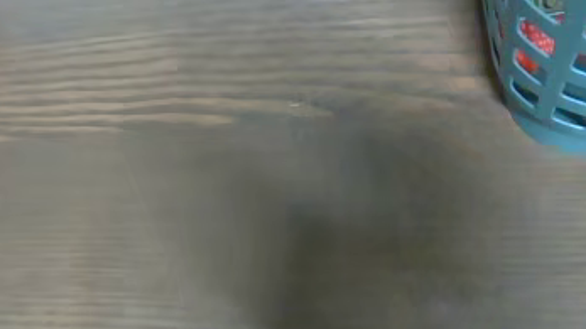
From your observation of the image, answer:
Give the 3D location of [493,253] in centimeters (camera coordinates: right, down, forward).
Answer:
(10.5, 4.7, 28.4)

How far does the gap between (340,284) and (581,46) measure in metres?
0.161

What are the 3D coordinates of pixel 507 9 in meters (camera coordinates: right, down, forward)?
(0.092, -0.067, 0.238)

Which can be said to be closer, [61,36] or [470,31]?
[470,31]

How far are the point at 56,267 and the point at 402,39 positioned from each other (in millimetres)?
256

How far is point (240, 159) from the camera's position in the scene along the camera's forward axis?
0.335 metres

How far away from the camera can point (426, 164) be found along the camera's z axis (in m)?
0.313

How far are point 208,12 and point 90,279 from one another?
0.200 metres

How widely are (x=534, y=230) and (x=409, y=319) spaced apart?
0.266ft

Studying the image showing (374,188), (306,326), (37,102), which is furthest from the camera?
(37,102)

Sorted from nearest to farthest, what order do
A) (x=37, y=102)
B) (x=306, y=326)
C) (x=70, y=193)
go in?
(x=306, y=326), (x=70, y=193), (x=37, y=102)

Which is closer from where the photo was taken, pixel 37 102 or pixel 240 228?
pixel 240 228

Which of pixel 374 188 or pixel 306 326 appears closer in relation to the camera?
pixel 306 326

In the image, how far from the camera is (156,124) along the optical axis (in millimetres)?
358

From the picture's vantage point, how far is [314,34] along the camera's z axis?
368mm

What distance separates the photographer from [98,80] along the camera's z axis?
1.255 ft

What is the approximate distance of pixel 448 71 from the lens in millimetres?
338

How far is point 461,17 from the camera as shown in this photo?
1.161 feet

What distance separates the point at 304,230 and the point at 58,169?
169mm

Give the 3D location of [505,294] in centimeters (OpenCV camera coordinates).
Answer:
(10.7, 6.6, 27.4)

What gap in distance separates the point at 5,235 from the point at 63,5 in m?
0.186

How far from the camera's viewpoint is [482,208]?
0.296 m

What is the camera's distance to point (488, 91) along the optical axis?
0.327 m
